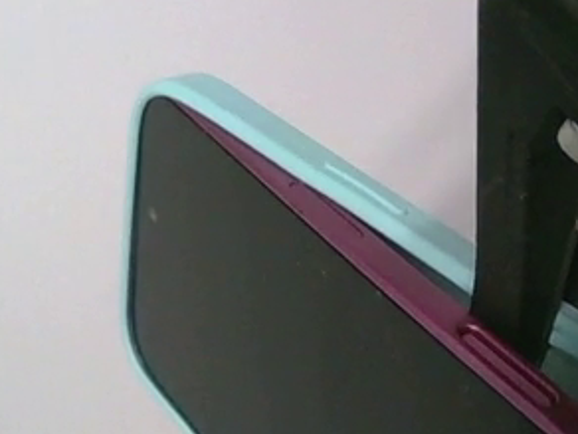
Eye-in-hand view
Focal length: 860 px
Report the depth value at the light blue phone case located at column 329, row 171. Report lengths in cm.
14.5 centimeters

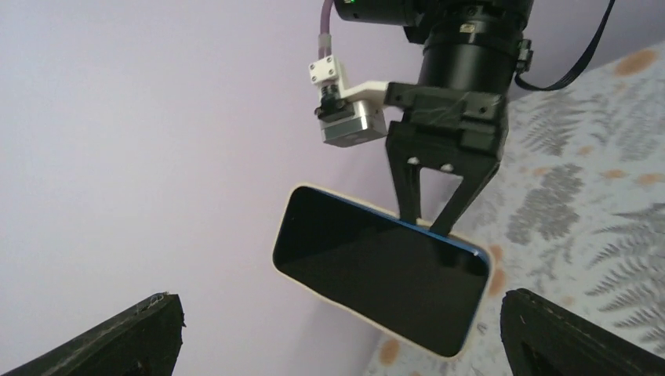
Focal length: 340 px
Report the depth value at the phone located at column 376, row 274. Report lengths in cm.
22.6 centimeters

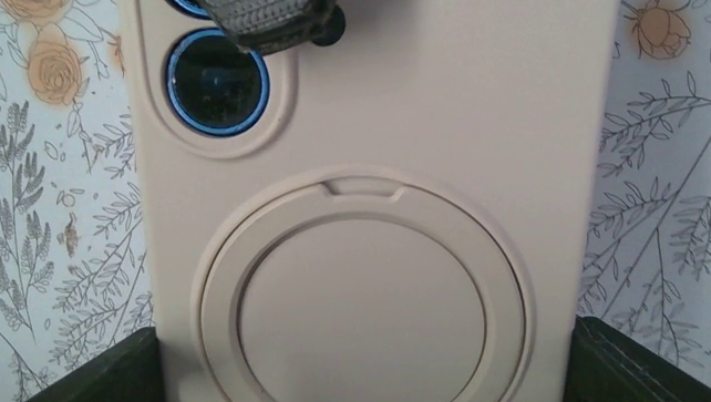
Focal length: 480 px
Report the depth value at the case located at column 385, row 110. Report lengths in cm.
7.3 centimeters

